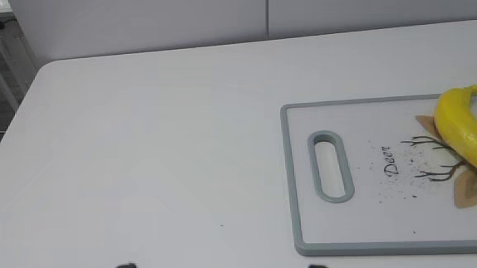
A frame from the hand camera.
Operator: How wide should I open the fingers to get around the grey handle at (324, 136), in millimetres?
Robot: 41
